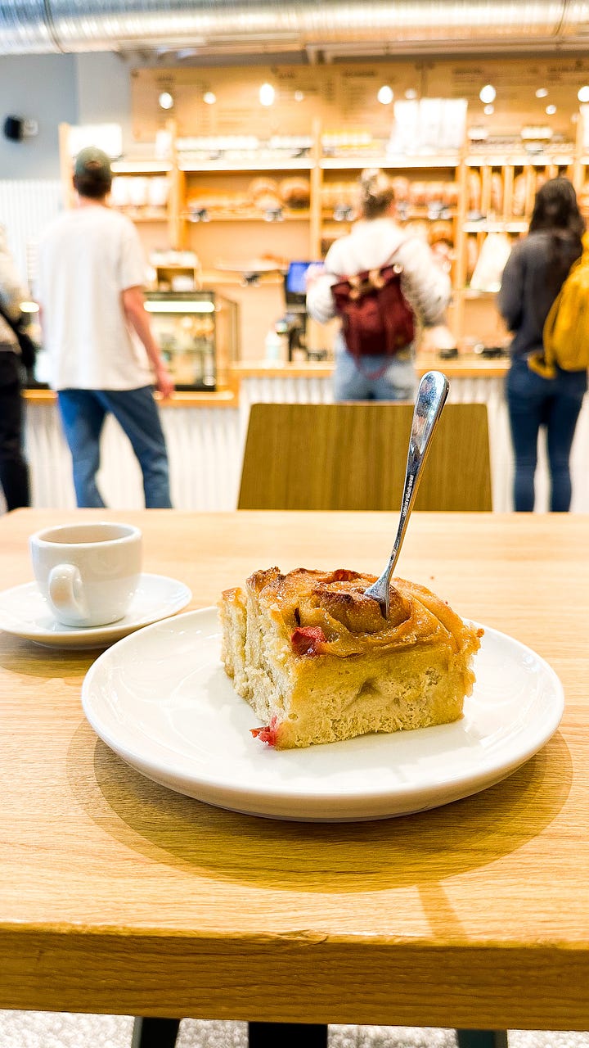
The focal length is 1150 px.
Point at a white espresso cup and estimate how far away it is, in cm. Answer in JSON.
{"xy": [87, 570], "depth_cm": 64.9}
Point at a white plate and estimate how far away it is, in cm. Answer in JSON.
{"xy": [325, 779], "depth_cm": 46.5}
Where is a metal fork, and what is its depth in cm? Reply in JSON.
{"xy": [414, 470], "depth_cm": 52.6}
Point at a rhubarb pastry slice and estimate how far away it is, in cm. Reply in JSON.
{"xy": [343, 656], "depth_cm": 49.7}
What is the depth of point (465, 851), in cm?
45.0
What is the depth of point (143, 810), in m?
0.477
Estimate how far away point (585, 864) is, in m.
0.445
